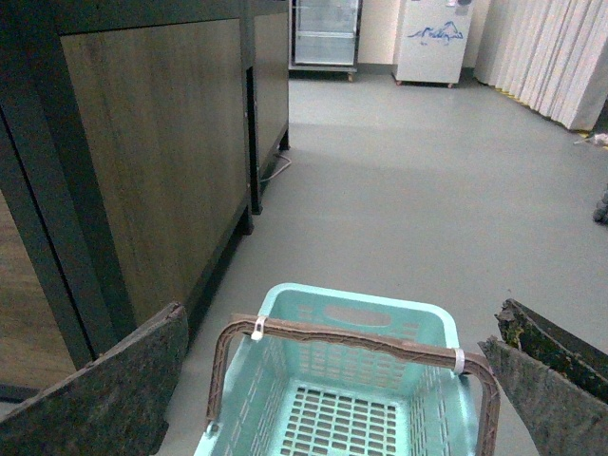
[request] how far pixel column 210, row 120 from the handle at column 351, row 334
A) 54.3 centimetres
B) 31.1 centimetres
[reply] A
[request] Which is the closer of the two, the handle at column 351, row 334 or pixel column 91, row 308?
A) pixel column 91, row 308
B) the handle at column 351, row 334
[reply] B
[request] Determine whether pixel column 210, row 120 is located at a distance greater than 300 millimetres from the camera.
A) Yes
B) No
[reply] A
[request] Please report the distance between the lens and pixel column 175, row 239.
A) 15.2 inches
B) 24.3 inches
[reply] B
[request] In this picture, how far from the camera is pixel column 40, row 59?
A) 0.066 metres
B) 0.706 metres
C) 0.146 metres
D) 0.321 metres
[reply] D
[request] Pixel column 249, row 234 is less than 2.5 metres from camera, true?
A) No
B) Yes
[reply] B
